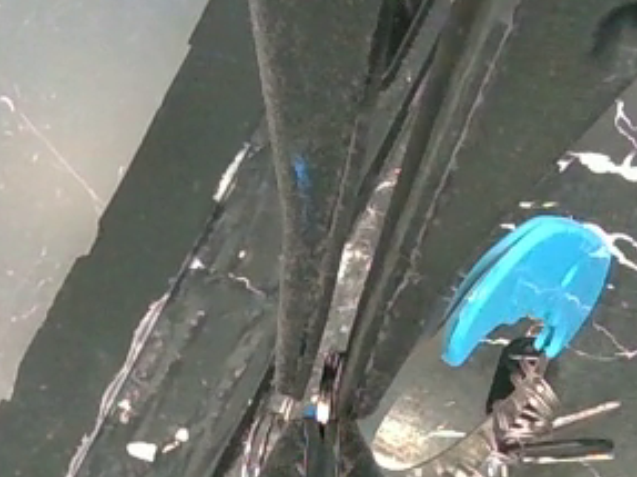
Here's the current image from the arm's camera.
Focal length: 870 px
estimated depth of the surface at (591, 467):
344 mm.
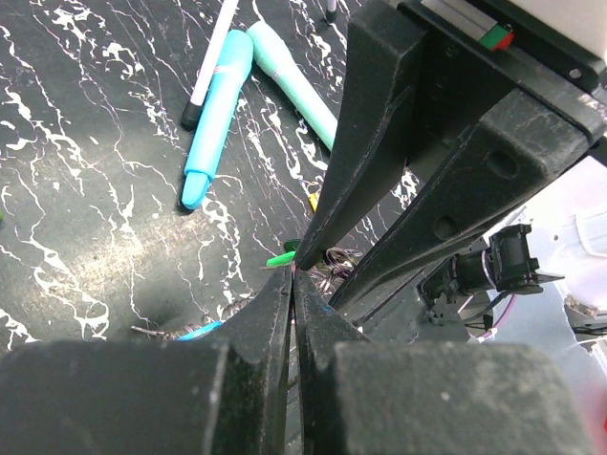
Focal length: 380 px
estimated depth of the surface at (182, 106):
431 mm.
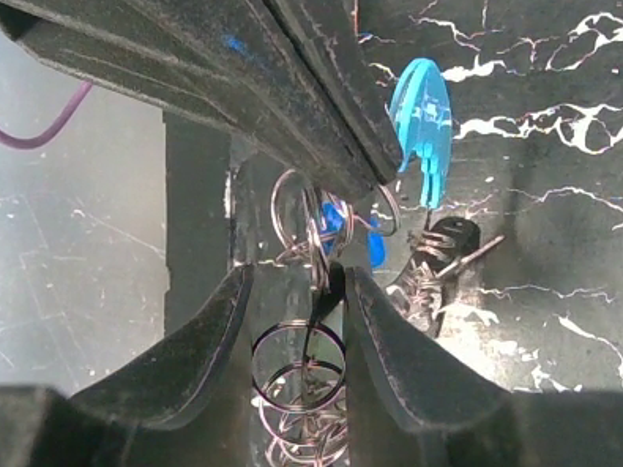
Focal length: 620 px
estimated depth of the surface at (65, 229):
504 mm.
